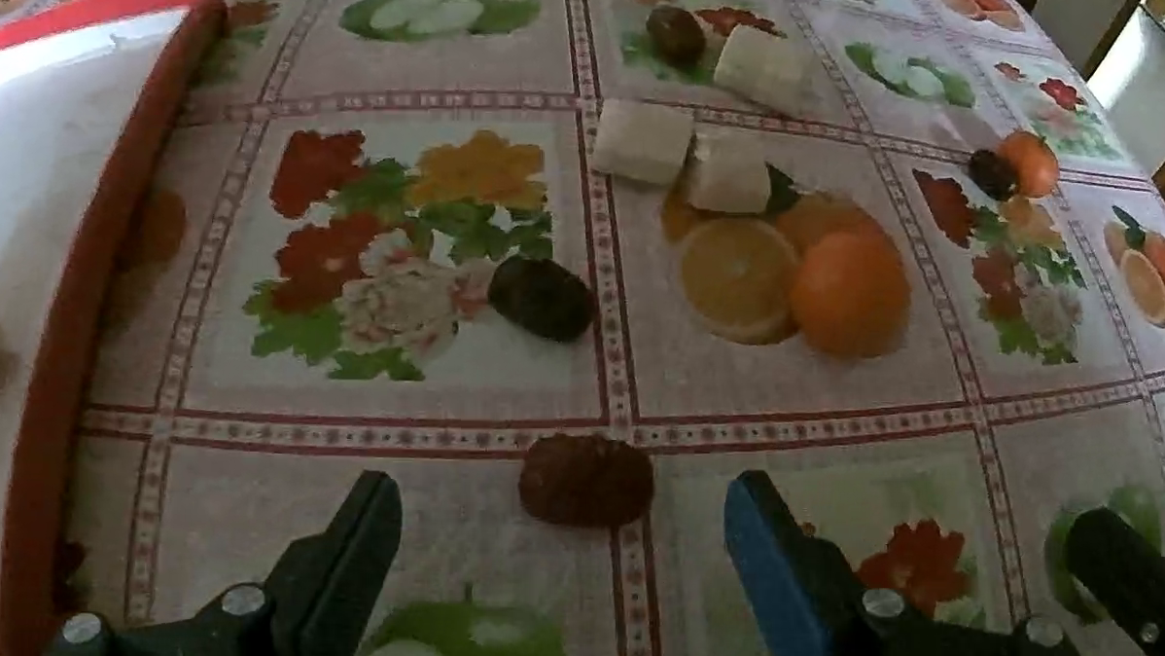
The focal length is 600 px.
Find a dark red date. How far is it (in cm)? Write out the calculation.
Position in the image: (585, 480)
Endpoints: (519, 479), (653, 483)
Size in pixels = √((653 - 519)² + (483 - 479)²) = 134 px
Actual size ≈ 2.9 cm
Depth = focal length × actual size / size in pixels = 600 × 2.9 / 134 = 13.0 cm
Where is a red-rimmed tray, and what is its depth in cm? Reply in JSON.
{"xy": [114, 198], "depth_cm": 14.0}
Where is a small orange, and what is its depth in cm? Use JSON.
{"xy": [1030, 161], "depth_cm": 20.1}
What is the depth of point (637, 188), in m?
0.186
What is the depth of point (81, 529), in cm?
11.2
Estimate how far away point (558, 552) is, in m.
0.128
